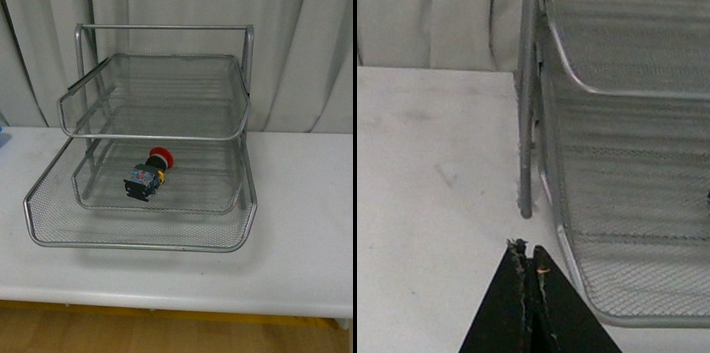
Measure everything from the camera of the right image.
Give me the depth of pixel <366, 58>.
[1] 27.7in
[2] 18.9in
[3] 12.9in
1
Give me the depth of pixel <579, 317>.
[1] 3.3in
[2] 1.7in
1
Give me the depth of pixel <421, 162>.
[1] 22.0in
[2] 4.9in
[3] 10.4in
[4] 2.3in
1
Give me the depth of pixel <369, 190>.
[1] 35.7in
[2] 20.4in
2
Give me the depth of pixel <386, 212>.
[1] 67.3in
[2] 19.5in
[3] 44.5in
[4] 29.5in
2
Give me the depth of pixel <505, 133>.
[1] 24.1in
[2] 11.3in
1
